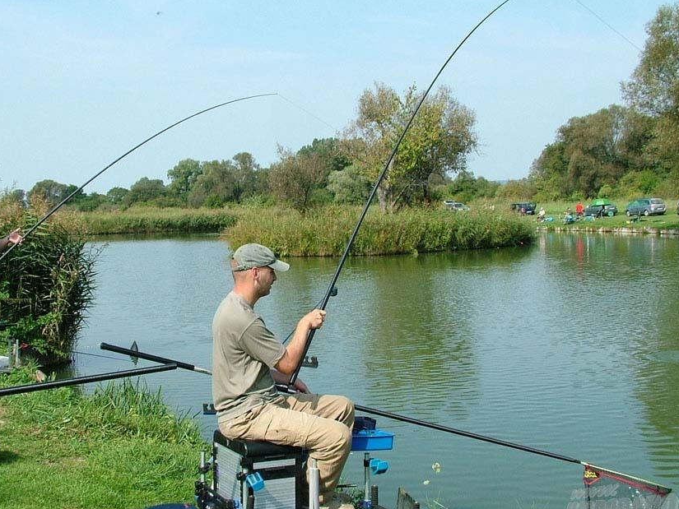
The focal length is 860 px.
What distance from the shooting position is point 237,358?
395cm

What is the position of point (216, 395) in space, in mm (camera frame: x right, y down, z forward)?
(-576, 657, 4024)

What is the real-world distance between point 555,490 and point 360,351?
560 centimetres

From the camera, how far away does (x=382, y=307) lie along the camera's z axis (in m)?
15.5

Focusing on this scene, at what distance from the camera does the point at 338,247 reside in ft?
90.6

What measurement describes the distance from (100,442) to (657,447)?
4.33 meters

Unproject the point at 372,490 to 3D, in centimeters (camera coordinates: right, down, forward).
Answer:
(16, 117, 429)

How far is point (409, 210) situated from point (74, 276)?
21.7 metres

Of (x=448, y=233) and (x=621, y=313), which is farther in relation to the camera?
(x=448, y=233)

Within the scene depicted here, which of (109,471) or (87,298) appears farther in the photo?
(87,298)

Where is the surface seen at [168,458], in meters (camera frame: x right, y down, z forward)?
(-1.08, 1.29, 5.45)

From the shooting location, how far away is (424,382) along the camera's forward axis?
937 centimetres

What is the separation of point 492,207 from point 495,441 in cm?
2967

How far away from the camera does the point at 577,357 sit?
10674 millimetres

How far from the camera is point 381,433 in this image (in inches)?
165

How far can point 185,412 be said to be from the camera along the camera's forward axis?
7.92m

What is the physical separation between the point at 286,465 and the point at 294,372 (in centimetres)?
44

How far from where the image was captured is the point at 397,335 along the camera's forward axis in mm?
12587

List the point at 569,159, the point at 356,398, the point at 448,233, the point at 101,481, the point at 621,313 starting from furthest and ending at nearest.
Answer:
the point at 569,159, the point at 448,233, the point at 621,313, the point at 356,398, the point at 101,481

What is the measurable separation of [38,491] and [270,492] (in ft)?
4.94

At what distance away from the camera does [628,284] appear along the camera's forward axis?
710 inches

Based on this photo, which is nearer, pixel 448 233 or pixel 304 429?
pixel 304 429

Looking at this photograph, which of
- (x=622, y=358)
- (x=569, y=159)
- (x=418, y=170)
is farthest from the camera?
(x=569, y=159)
